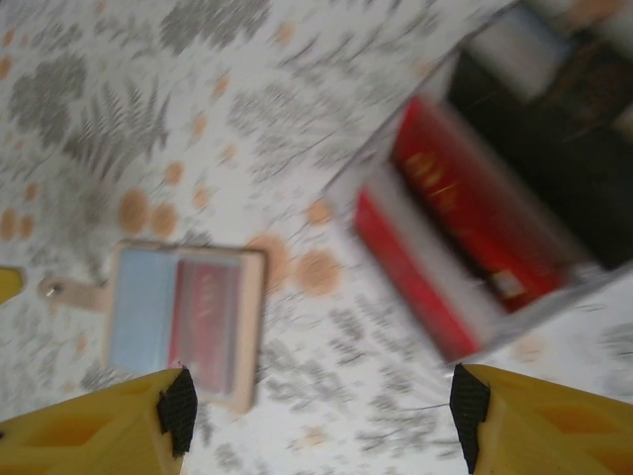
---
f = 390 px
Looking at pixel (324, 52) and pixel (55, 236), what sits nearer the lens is pixel (324, 52).
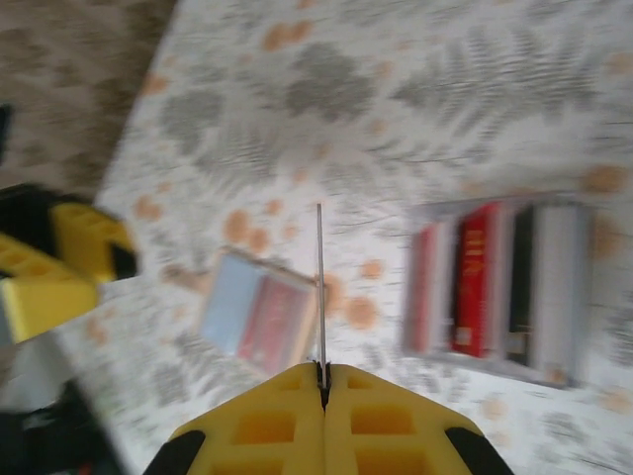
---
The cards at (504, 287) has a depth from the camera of 8 inches.
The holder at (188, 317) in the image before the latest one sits 11 inches from the camera.
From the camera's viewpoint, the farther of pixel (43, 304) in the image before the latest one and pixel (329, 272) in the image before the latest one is pixel (43, 304) in the image before the latest one.
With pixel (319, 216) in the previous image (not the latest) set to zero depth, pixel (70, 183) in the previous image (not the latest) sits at 5 inches.
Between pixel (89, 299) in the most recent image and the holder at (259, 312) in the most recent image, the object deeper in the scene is the holder at (259, 312) in the most recent image.
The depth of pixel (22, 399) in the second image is 26 inches.
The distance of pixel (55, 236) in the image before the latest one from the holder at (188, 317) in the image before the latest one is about 8 inches.
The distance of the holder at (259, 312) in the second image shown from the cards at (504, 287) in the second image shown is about 9 inches.
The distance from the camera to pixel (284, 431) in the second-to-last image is 9 inches.
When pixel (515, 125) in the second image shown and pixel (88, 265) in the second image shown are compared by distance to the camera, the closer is pixel (88, 265) in the second image shown.
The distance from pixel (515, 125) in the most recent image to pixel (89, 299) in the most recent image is 12 inches.
